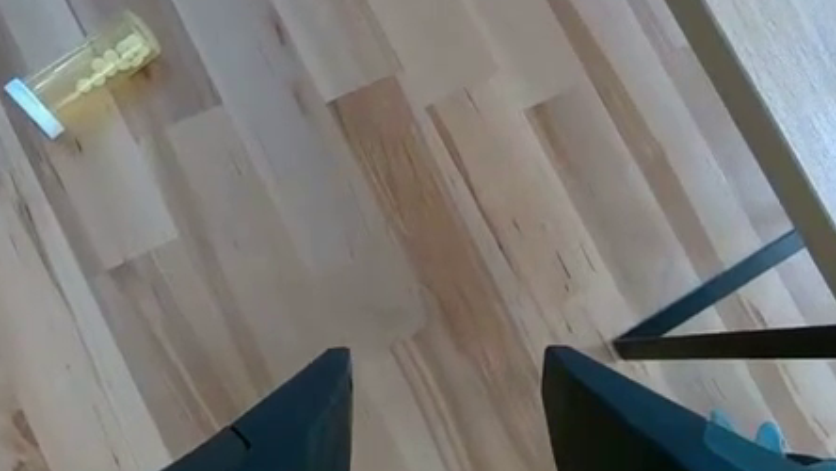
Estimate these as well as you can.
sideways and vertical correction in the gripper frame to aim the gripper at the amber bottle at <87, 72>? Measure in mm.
153 millimetres left / 42 millimetres up.
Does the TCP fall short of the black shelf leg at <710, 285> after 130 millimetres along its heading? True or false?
True.
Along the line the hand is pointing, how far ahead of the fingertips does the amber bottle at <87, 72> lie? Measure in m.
0.191 metres.
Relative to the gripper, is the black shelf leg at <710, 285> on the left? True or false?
False.
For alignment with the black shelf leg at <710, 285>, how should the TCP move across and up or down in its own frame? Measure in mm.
151 millimetres right / 65 millimetres down.
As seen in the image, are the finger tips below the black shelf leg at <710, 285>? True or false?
True.
